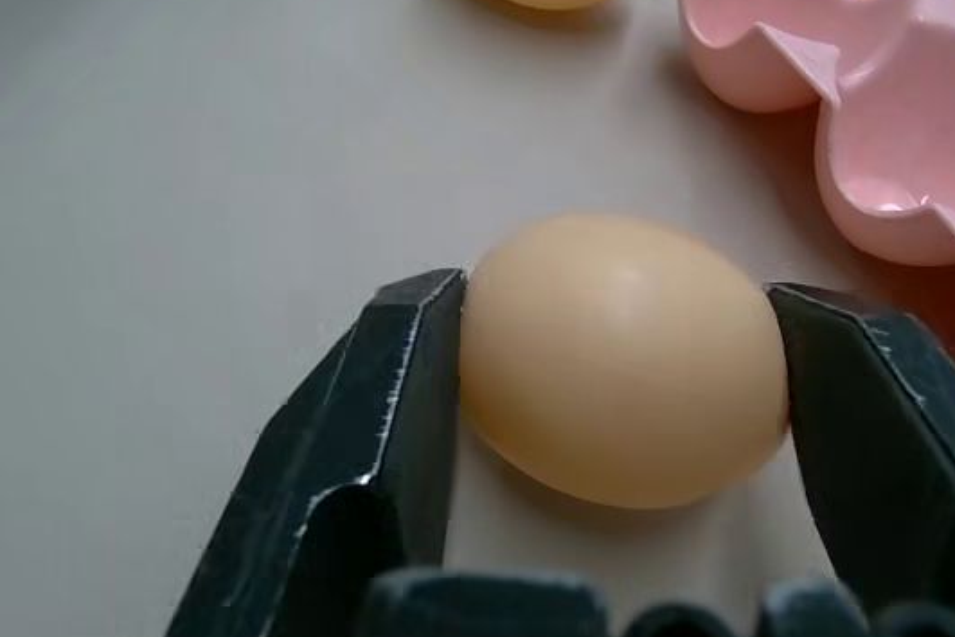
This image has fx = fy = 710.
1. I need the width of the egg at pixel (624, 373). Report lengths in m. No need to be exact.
0.04 m
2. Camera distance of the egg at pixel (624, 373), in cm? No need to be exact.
8 cm
